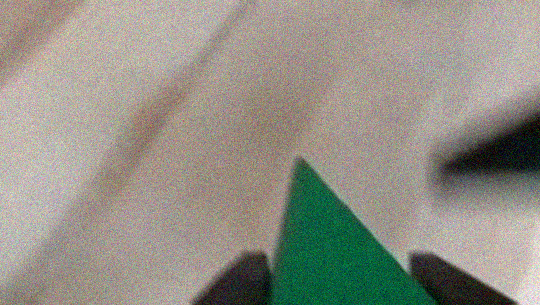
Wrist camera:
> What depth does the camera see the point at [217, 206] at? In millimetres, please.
The point at [217, 206] sits about 222 millimetres away.
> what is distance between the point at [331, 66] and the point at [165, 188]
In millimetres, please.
Around 97 millimetres, point to point.
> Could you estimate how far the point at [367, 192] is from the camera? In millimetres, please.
It's about 261 millimetres away.
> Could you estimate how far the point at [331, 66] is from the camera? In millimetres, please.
The point at [331, 66] sits about 267 millimetres away.
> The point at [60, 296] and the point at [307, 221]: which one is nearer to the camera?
the point at [307, 221]
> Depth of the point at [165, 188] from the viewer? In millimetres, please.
Its depth is about 213 millimetres.
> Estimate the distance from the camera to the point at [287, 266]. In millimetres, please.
It's about 91 millimetres away.
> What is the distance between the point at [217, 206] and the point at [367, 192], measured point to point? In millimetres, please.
roughly 73 millimetres
